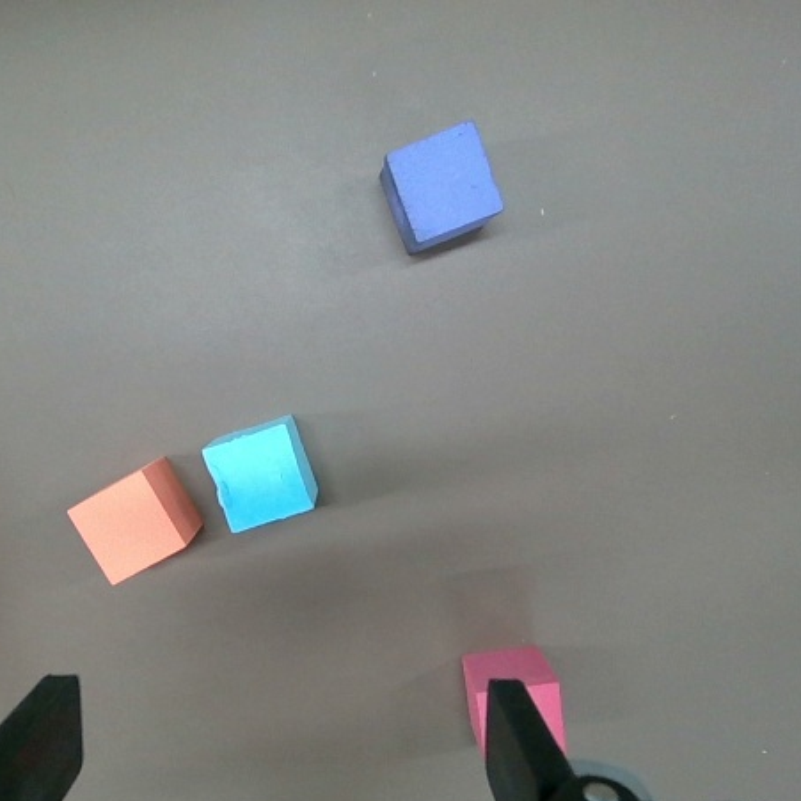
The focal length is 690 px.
Sideways bump of the orange block @ <135, 517> with the gripper: trailing edge is right or left, camera view? Answer in JSON. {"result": "right"}
Panning which way, left or right, would be a mistake if you want the sky-blue block @ <260, 476> centred in the shot? Answer in JSON. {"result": "right"}
Sliding the sky-blue block @ <260, 476> straight sideways out of the frame, which way is the shorter trip, left or right? Answer in JSON. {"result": "left"}
If the arms must not cross, with one working from the image's left and the other from its right, which object goes to the right arm, the purple block @ <443, 185> or the orange block @ <135, 517>? Answer in JSON. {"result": "the purple block"}
Looking from the bottom of the picture upward, is the purple block @ <443, 185> seen later than the red block @ <507, 665>? Answer in JSON. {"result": "yes"}
